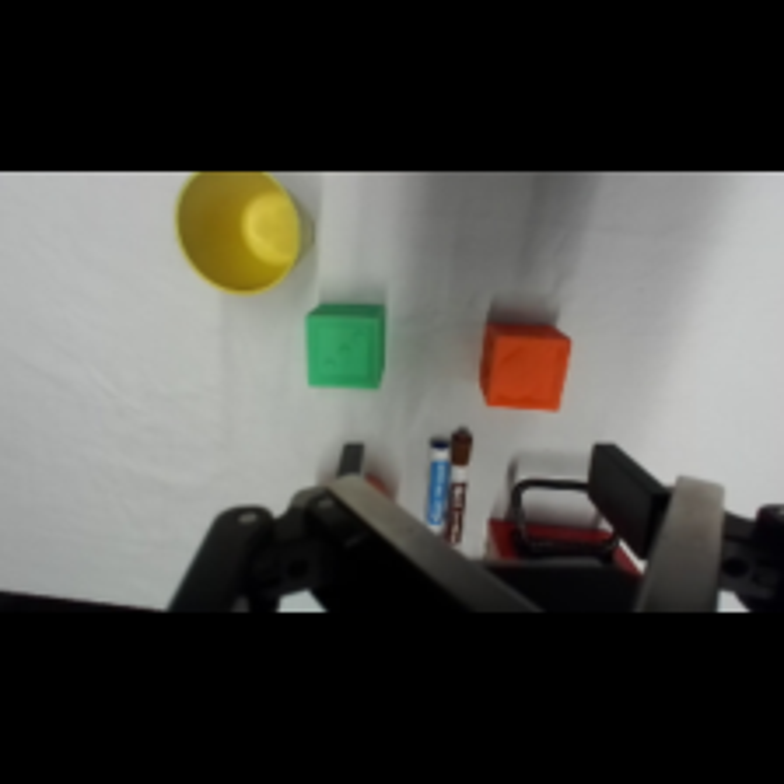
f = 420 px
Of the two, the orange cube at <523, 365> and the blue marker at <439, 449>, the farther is the blue marker.
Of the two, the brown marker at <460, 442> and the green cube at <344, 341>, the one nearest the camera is the green cube.
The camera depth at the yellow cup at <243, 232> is 0.338 m.
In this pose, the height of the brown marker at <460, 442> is 0.016 m.
